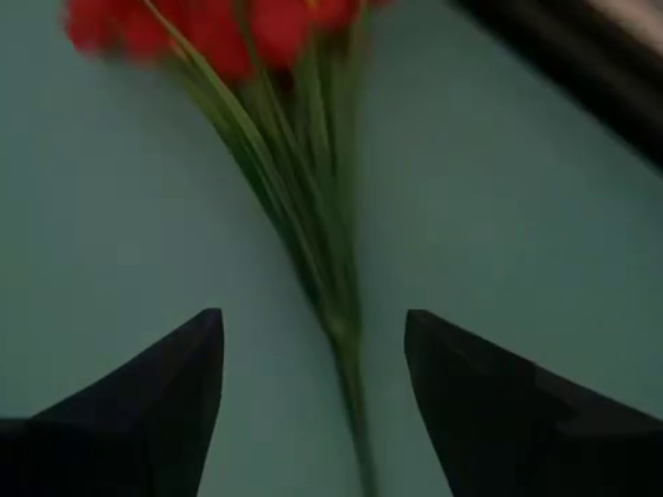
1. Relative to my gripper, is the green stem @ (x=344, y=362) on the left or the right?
right
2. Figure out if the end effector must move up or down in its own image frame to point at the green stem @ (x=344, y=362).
Head down to aim at the green stem @ (x=344, y=362).
